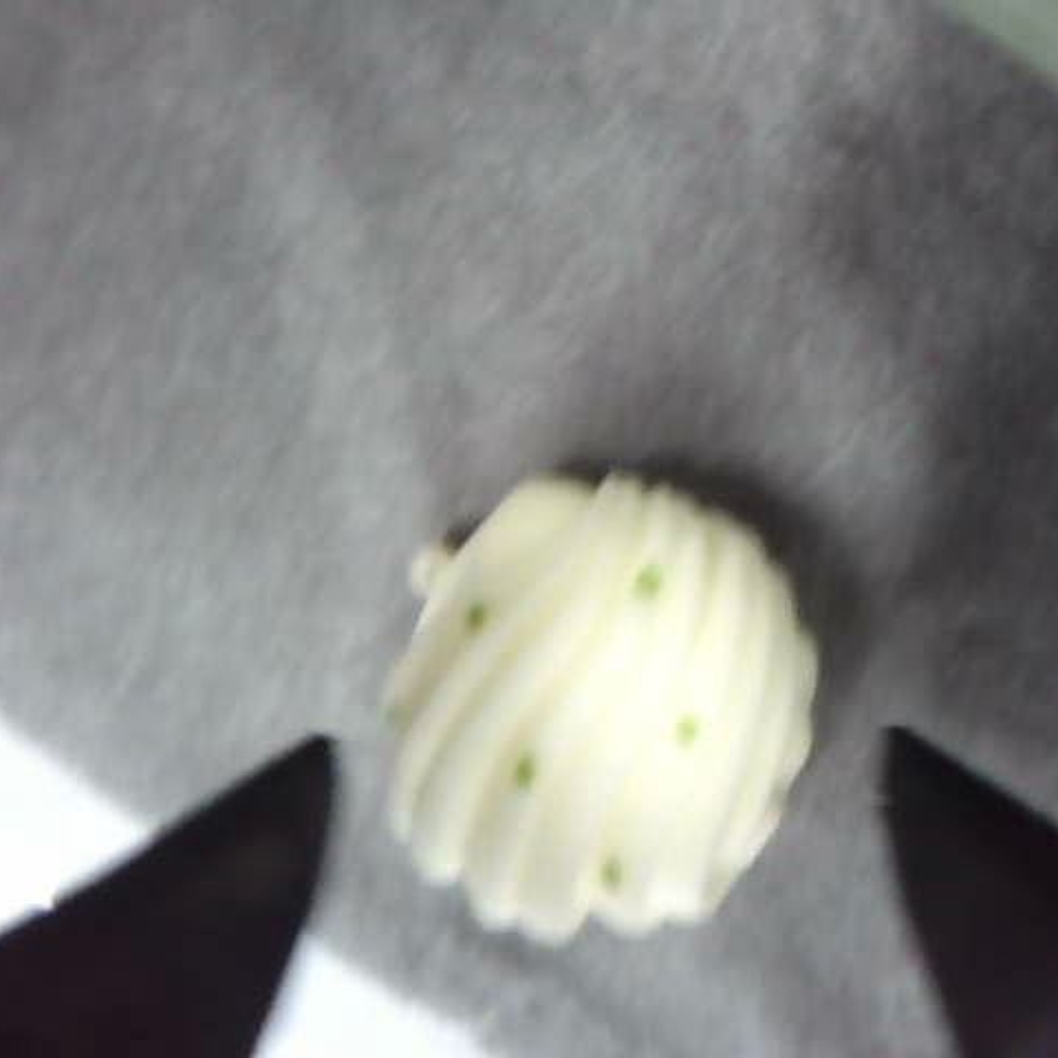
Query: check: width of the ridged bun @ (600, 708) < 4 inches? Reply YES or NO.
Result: YES.
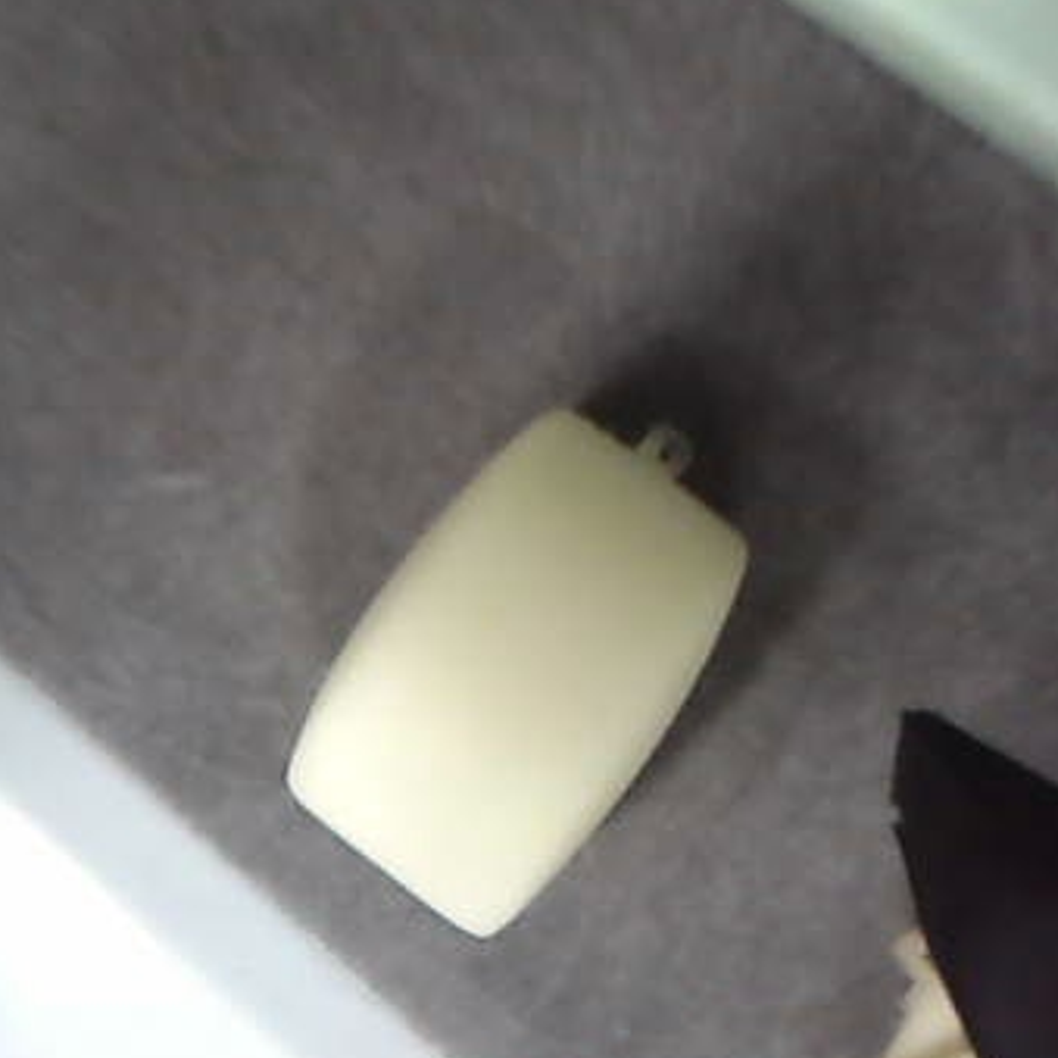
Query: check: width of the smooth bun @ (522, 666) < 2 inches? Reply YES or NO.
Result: YES.
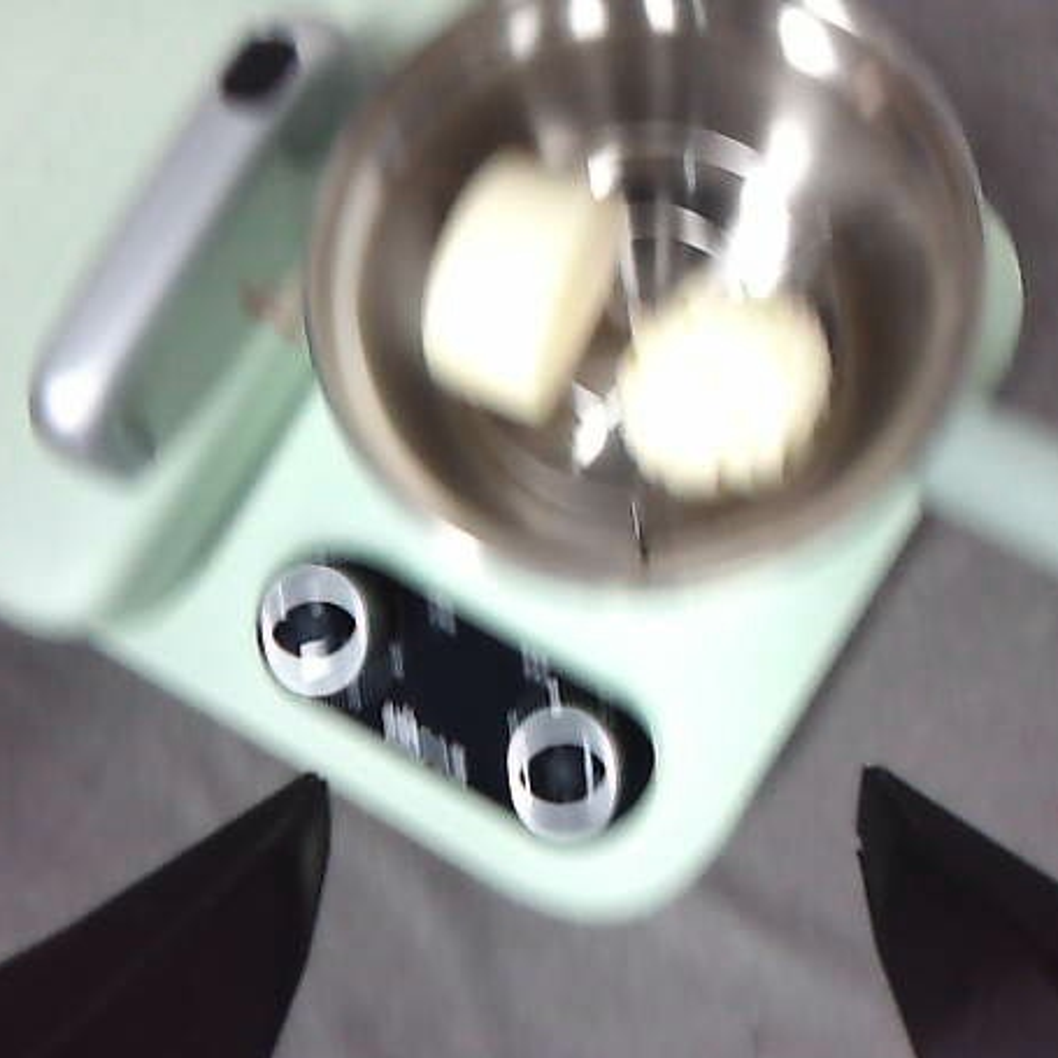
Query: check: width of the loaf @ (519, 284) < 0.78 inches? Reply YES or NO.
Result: NO.
